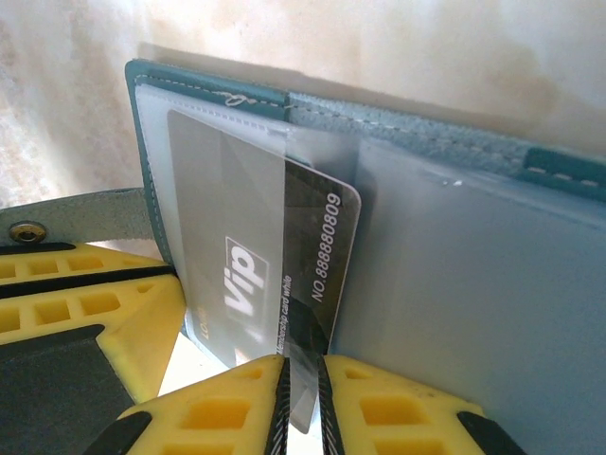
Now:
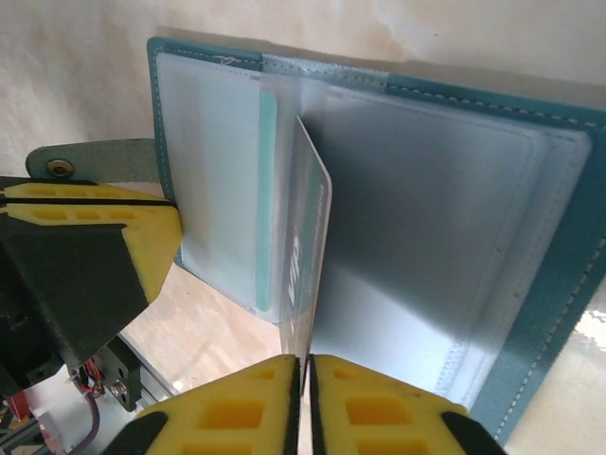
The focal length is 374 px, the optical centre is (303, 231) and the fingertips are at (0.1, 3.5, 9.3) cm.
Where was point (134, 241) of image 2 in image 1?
[116, 347]
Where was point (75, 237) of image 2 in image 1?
[31, 360]
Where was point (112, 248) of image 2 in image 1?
[85, 363]
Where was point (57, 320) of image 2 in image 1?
out of view
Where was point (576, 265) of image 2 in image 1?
out of view
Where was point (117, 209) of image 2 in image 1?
[96, 294]
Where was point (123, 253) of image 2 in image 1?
[102, 365]
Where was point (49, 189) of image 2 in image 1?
[10, 264]
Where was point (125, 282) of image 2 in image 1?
[107, 399]
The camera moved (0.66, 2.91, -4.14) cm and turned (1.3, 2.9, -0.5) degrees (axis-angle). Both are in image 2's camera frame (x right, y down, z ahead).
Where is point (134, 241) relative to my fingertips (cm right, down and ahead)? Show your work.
Match in image 1: (116, 347)
Lens distortion: small
With the camera's turn undone = (116, 347) rotated by (-1.3, -2.9, 0.5) degrees = (89, 358)
Shift in y = 358 - 241 = 117 px
Pixels from centre = 358 - 231 = 127 px
Depth = (focal length * move down - pixels from centre * move ahead) / shift = (374 * 2.91 - 127 * (-4.14)) / 117 = (1088.34 - (-525.78)) / 117 = 1614.12 / 117 = 13.8 cm
Right of the camera = (x - centre x) * depth / focal length = (134 - 303) * 13.8 / 374 = -6.2 cm
Down from the camera = (y - centre y) * depth / focal length = (241 - 231) * 13.8 / 374 = 0.4 cm
From the fingertips = (right, down, depth) - fingertips = (-6.2, 0.4, 13.8) - (0.1, 3.5, 9.3) = (-6.3, -3.1, 4.5) cm
Is that point where the fingertips would close? no
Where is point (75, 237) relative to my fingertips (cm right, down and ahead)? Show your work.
Match in image 1: (31, 360)
Lens distortion: small
With the camera's turn undone = (31, 360) rotated by (-1.3, -2.9, 0.5) degrees = (-3, 372)
Shift in y = 372 - 237 = 135 px
Pixels from centre = 372 - 231 = 141 px
Depth = (focal length * move down - pixels from centre * move ahead) / shift = (374 * 2.91 - 141 * (-4.14)) / 135 = (1088.34 - (-583.74)) / 135 = 1672.08 / 135 = 12.4 cm
Right of the camera = (x - centre x) * depth / focal length = (75 - 303) * 12.4 / 374 = -7.6 cm
Down from the camera = (y - centre y) * depth / focal length = (237 - 231) * 12.4 / 374 = 0.2 cm
From the fingertips = (right, down, depth) - fingertips = (-7.6, 0.2, 12.4) - (0.1, 3.5, 9.3) = (-7.7, -3.3, 3.1) cm
Is that point where the fingertips would close? no
